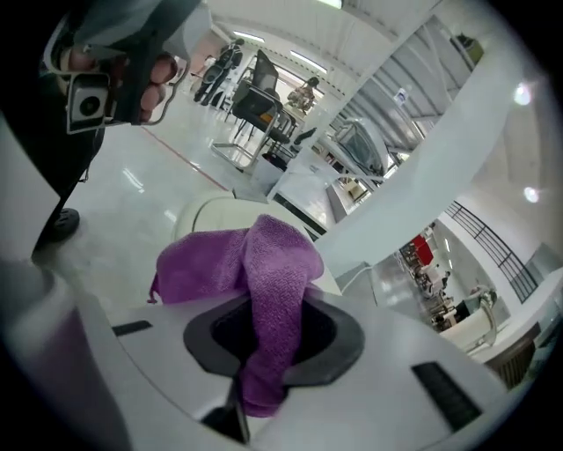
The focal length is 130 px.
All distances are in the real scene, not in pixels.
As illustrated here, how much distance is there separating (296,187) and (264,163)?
321 mm

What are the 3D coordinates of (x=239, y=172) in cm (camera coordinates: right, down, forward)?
(-34.9, -43.5, 107.7)

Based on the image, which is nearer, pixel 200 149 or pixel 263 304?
pixel 263 304

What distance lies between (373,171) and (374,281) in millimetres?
611

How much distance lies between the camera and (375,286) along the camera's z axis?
0.53 metres

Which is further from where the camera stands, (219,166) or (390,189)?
(219,166)

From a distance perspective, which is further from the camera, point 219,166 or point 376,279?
point 219,166

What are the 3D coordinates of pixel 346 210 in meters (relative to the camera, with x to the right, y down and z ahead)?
(0.585, -0.113, 1.106)

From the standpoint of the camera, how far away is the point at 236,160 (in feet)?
3.88

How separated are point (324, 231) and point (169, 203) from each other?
3.189ft

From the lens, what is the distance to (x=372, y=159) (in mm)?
610

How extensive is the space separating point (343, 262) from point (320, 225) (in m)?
0.31

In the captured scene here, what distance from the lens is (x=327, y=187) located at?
5.593 feet

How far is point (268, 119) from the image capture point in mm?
1298

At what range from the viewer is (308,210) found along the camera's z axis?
3.011 feet

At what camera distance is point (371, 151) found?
583 millimetres

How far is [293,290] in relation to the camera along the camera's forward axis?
8.0 centimetres
